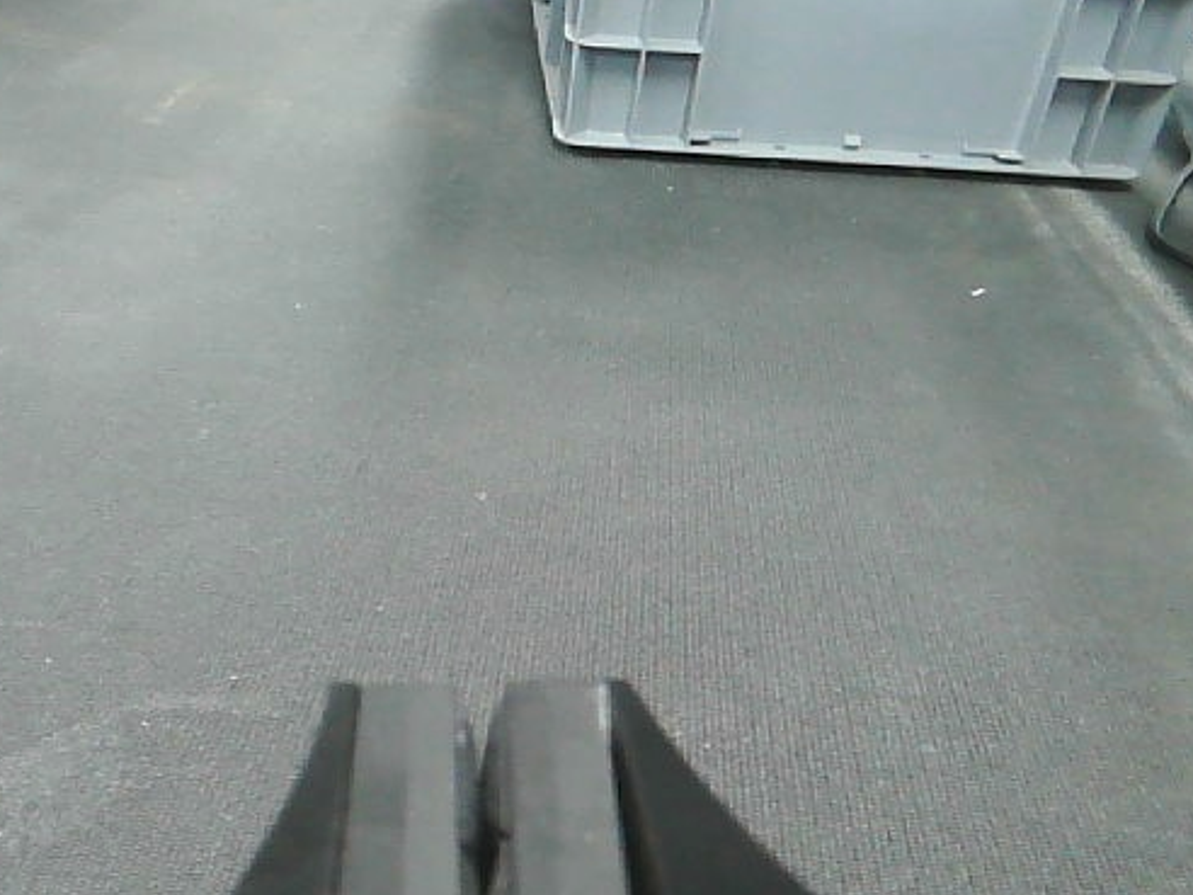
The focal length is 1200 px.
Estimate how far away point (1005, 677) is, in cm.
38.6
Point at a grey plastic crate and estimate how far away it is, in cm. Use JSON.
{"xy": [1009, 35], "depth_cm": 73.5}
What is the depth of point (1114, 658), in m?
0.398
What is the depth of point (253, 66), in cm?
90.4
